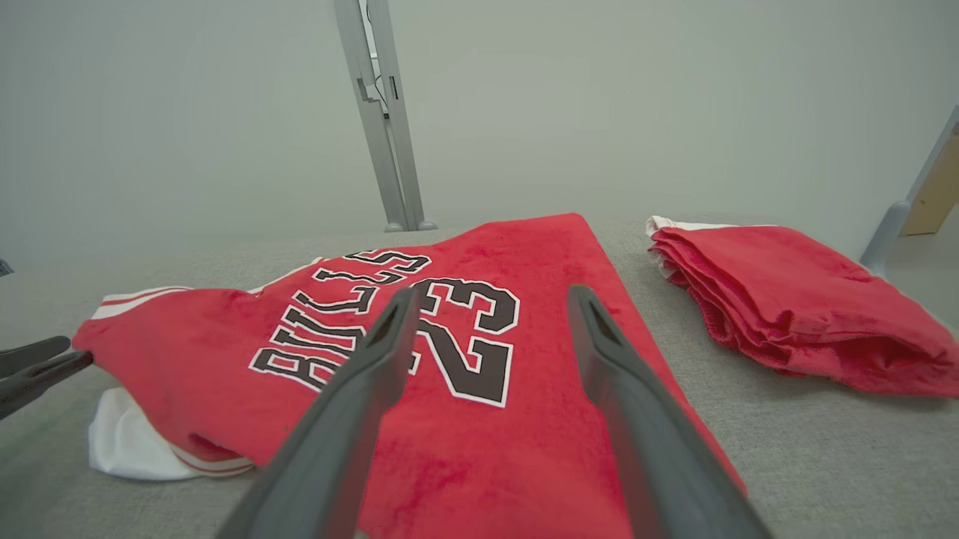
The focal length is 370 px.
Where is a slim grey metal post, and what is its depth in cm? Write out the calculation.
Pixel: (382, 127)
Edge pixels: (361, 119), (406, 110)
Span in pixels = sqrt((406 - 361)^2 + (119 - 110)^2) = 46 px
Real span: about 7.9 cm
Distance = focal length * real span / span in pixels = 370 * 7.9 / 46 = 63.5 cm
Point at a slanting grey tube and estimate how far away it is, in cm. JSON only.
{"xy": [884, 235], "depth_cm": 69.8}
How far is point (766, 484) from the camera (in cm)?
17.6
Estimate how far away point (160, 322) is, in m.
0.215
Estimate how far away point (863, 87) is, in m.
0.573
